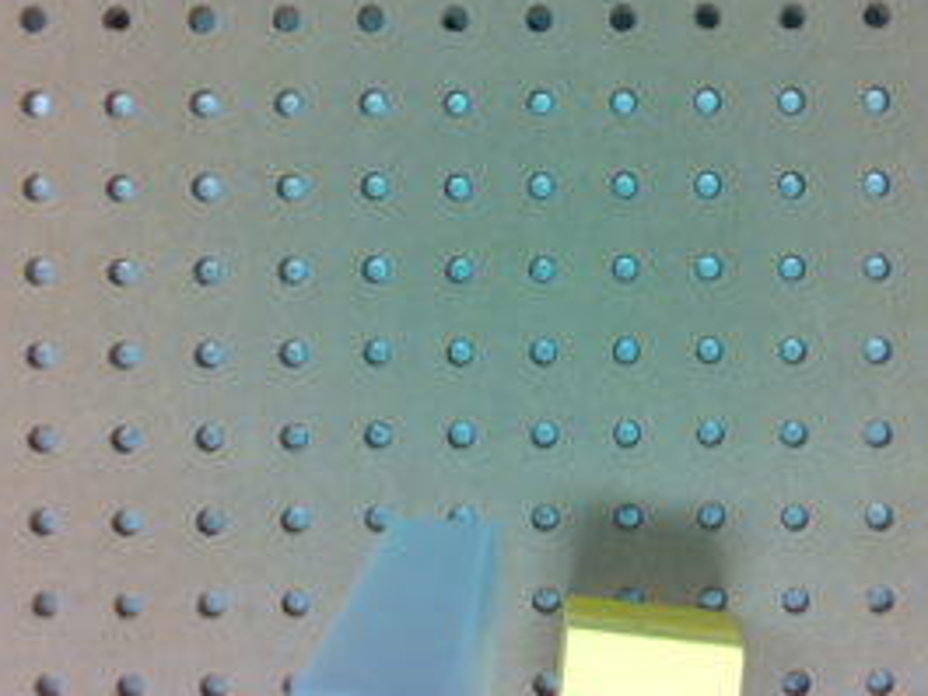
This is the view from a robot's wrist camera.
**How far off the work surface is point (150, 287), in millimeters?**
roughly 0 millimetres

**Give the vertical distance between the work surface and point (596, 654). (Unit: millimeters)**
roughly 31 millimetres

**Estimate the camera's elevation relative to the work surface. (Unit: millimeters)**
roughly 326 millimetres

